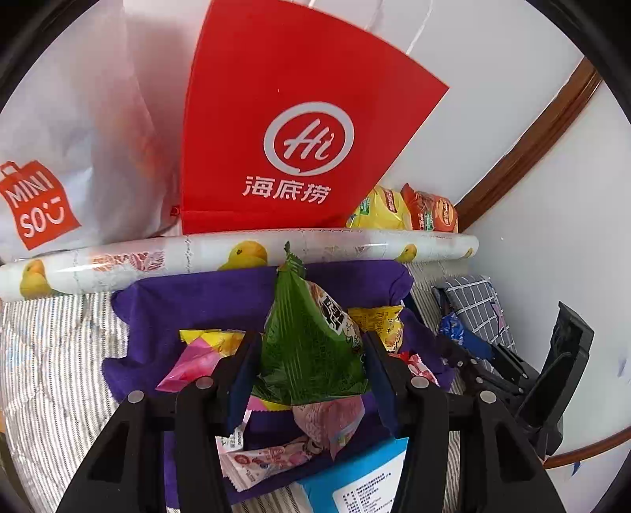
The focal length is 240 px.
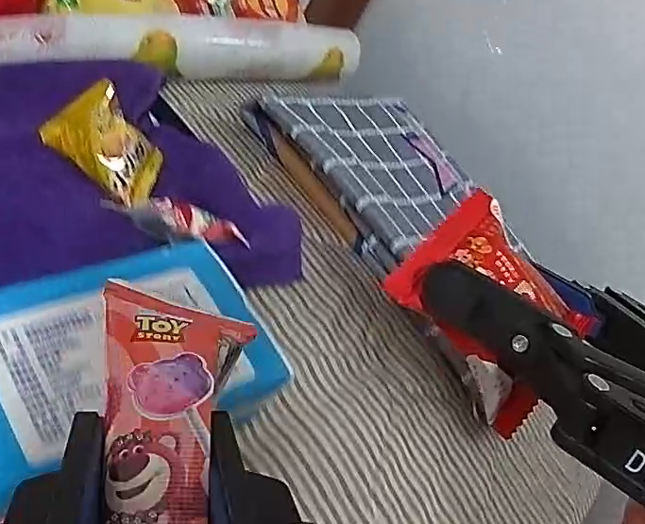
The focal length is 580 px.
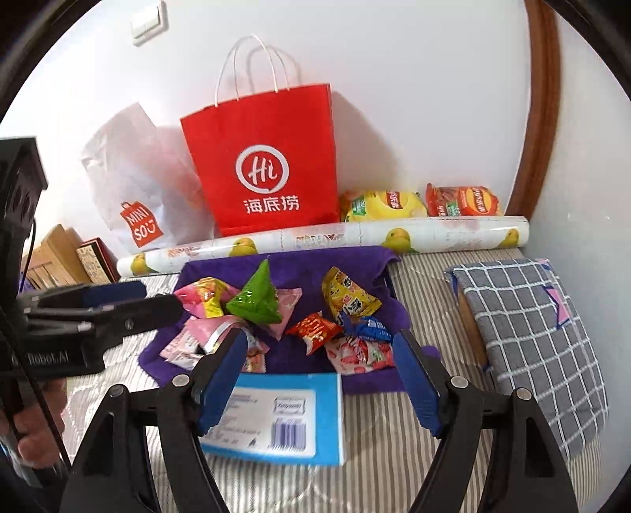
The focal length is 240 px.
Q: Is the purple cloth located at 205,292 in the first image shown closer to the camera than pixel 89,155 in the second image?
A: yes
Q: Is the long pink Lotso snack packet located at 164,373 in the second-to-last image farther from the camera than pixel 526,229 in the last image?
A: no
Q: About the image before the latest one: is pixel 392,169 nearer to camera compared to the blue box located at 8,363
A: no
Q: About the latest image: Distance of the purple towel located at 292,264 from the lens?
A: about 381 mm
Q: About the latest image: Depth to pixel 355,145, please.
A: about 426 mm
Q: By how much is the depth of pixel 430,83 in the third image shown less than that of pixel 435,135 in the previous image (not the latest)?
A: 448 mm
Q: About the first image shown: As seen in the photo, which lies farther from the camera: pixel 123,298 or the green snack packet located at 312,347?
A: pixel 123,298
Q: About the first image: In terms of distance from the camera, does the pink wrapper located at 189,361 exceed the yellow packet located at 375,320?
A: no
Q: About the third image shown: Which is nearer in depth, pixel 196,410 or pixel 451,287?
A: pixel 196,410
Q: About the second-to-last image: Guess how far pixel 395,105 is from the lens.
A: about 640 mm
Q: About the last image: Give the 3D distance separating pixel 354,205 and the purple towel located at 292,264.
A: about 161 mm
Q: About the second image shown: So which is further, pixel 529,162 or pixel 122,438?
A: pixel 529,162
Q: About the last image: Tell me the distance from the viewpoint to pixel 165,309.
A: about 116 mm
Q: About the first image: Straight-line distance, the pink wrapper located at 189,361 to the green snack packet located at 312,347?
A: about 111 mm
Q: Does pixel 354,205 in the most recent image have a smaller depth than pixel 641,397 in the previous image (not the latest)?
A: no
